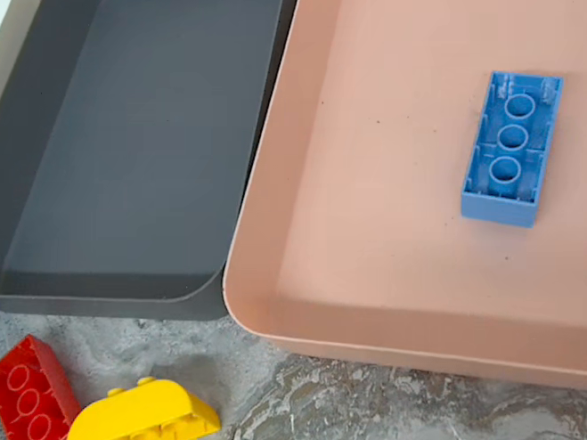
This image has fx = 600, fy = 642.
<question>left or right: which way does the blue brick at pixel (514, 140) go to reach the dark grey tray at pixel (92, 225)?</question>
<answer>left</answer>
<question>Is a finger opening of 0.08 m too small for the blue brick at pixel (514, 140)?</question>
<answer>no</answer>
<question>Picture-wise, does getting the blue brick at pixel (514, 140) to the dark grey tray at pixel (92, 225) require moving it down or up?</question>
<answer>down</answer>
